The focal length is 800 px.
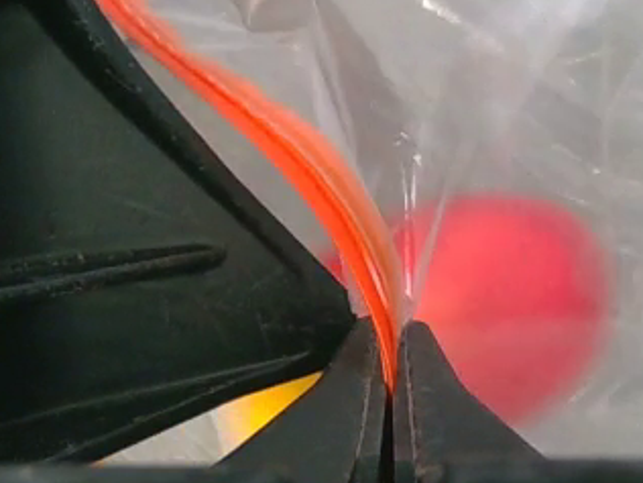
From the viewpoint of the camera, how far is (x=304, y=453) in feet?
0.280

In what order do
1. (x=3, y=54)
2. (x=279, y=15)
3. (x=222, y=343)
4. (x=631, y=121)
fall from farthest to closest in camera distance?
(x=279, y=15) → (x=631, y=121) → (x=222, y=343) → (x=3, y=54)

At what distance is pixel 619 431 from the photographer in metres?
0.281

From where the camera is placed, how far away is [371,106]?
0.367 m

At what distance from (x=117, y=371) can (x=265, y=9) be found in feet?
0.979

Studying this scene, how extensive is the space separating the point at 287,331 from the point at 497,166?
0.218 m

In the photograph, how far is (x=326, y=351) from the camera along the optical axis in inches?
5.60

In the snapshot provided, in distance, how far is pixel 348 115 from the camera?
37.0cm

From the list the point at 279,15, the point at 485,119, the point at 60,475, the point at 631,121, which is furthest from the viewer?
the point at 279,15

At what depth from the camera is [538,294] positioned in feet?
1.013

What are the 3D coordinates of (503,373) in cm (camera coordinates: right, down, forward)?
(7.0, 5.1, 30.3)

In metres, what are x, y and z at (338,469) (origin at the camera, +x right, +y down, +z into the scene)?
(0.002, 0.023, 0.080)

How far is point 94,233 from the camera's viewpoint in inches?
4.53

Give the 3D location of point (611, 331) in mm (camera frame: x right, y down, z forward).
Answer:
(110, 34, 293)

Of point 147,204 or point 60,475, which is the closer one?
point 60,475

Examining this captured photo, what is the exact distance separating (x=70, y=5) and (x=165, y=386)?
55 millimetres

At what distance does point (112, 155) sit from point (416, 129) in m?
0.252

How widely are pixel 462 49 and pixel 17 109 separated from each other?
276 millimetres

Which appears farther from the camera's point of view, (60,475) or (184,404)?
(184,404)

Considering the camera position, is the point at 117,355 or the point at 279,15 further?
the point at 279,15

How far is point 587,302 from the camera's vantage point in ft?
0.985

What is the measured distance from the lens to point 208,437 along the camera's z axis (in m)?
0.335

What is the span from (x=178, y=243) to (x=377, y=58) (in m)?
0.265
